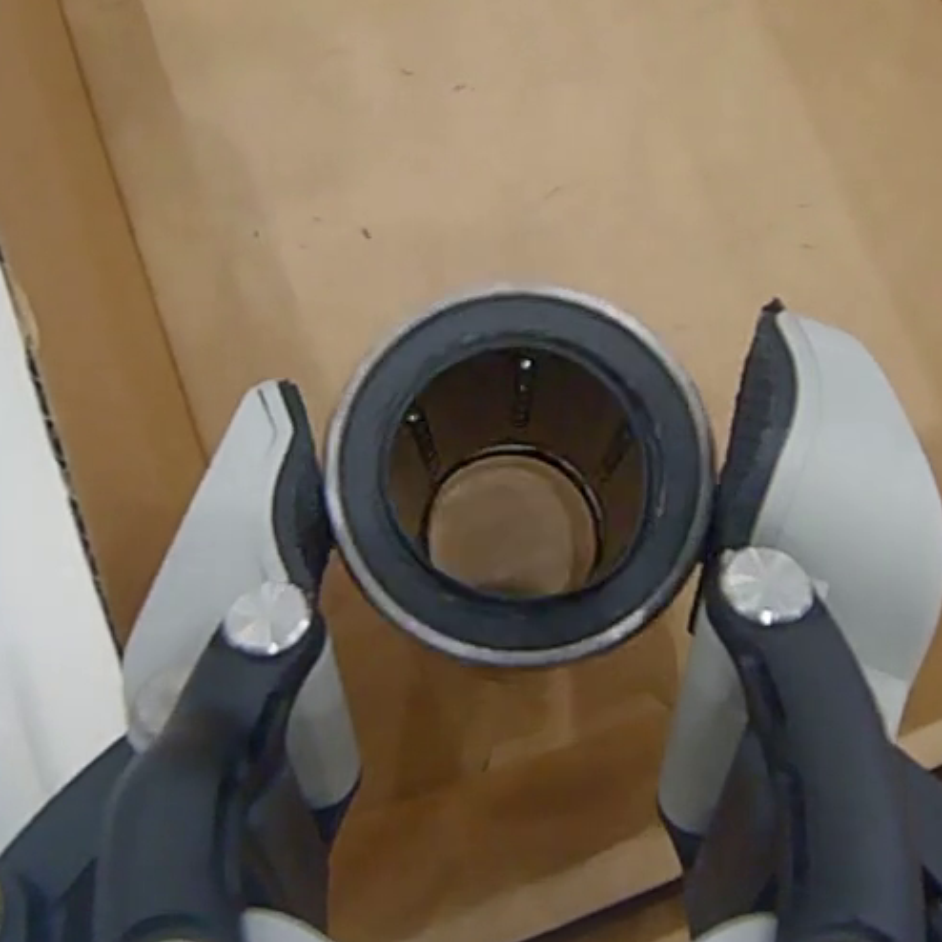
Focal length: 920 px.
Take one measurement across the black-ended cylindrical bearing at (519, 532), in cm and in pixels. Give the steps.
True span: about 4.6 cm
Endpoints: (519, 290), (519, 666)
Span in the image = 666 - 290 = 376 px
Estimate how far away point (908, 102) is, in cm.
21.4
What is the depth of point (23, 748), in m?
0.099
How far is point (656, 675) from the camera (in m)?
0.190
